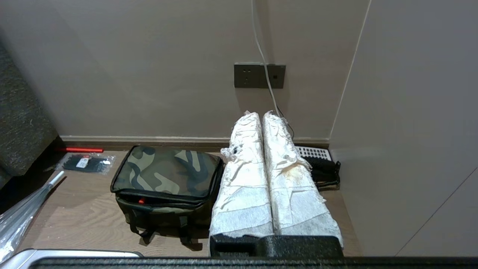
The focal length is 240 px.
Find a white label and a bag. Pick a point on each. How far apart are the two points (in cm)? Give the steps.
White label: at (82, 163), depth ≈ 101.6 cm
Bag: at (166, 180), depth ≈ 73.6 cm
Gap across the image ≈ 44.5 cm
Depth gap = 101.6 − 73.6 = 28.0 cm
Total distance = √(gap across the image² + depth gap²) = √(44.5² + 28.0²) = 52.6 cm
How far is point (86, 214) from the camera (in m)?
0.838
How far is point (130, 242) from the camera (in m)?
0.762
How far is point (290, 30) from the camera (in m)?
0.747
